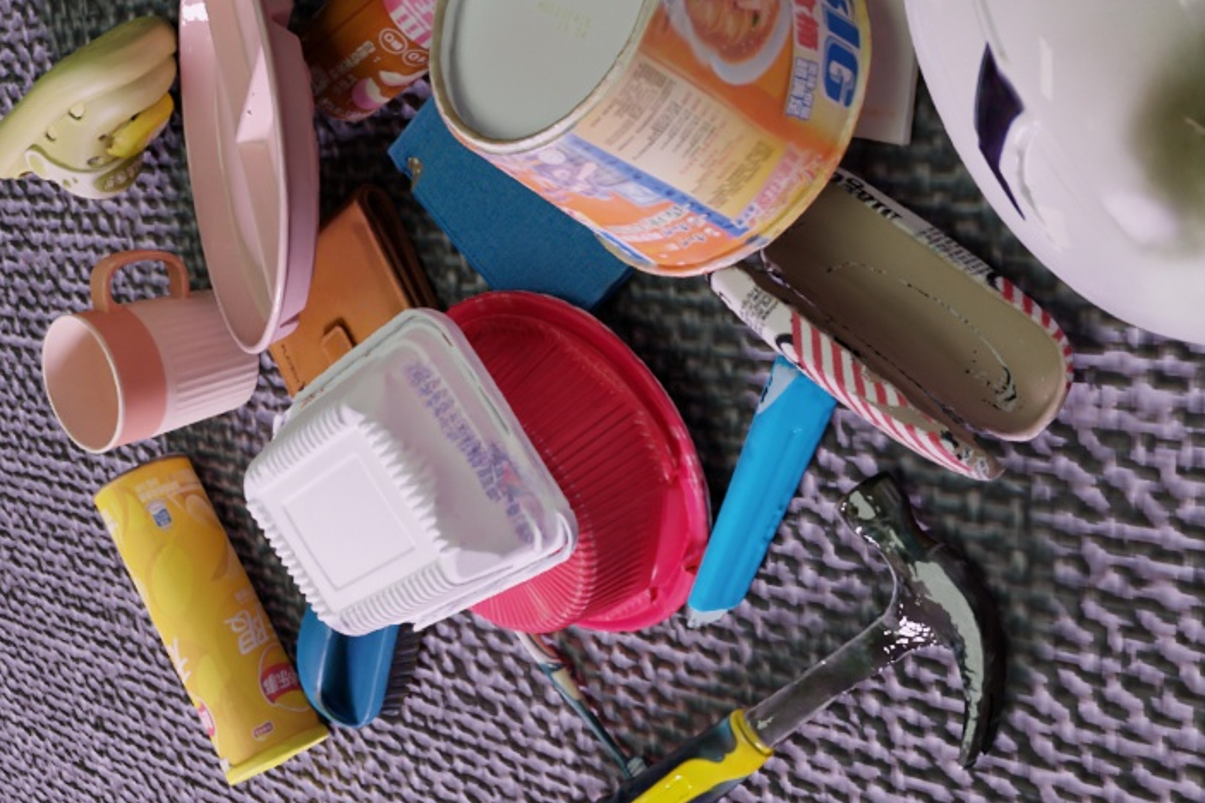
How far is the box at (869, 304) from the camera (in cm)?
64.4
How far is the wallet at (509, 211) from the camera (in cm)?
76.9
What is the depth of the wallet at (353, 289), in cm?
89.6
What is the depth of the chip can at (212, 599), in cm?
103.6
